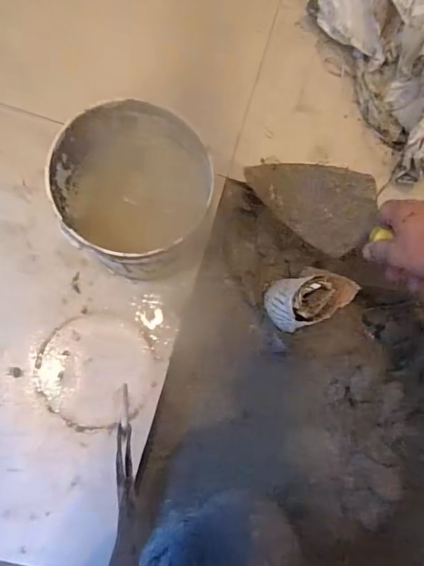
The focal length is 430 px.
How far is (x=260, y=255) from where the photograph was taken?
675 millimetres

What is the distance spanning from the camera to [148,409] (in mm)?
611

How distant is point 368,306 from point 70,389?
458 mm

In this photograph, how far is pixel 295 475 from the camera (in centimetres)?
65.2

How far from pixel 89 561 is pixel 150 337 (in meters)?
0.301

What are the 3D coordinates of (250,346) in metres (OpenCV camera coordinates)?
(0.062, 0.101, 0.677)

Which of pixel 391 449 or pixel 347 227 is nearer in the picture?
pixel 347 227

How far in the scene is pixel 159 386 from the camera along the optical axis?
2.035 feet

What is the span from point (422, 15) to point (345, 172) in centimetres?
24.9

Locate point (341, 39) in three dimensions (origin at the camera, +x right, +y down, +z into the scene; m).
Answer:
(0.198, -0.369, 0.639)

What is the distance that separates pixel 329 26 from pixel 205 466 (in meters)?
0.699

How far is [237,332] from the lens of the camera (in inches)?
26.61

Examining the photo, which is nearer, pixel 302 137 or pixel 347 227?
pixel 347 227

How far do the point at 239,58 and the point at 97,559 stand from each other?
2.481 ft

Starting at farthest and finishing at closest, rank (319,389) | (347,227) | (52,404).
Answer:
(319,389)
(52,404)
(347,227)

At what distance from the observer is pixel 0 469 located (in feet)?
1.898

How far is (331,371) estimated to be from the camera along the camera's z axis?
663mm

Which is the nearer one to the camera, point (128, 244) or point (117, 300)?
point (128, 244)

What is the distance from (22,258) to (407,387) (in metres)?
0.600

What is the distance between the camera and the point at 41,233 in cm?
63.1

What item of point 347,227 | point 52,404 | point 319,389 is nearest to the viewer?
point 347,227

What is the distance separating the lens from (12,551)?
0.554 m

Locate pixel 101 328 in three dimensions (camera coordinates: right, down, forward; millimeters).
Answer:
(-158, 66, 623)
